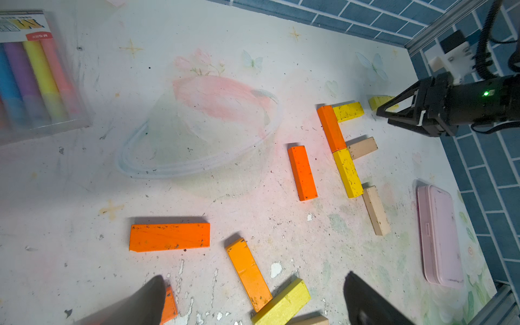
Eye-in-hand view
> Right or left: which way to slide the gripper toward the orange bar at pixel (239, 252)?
left
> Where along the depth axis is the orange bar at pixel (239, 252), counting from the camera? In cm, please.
about 24.7 cm
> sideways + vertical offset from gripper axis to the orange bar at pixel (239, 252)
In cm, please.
left 2.1 cm and down 11.4 cm
